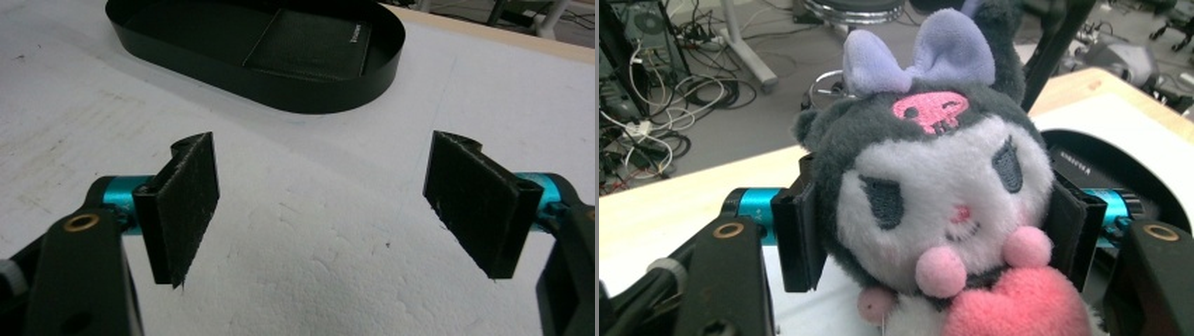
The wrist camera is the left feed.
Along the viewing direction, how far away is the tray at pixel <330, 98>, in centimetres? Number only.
22.2

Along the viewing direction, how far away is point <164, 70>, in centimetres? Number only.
27.2

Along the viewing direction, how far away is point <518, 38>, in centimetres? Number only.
32.1

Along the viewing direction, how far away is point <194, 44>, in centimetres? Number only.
29.8

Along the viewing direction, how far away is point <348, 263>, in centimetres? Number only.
15.9

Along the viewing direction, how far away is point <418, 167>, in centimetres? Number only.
20.0

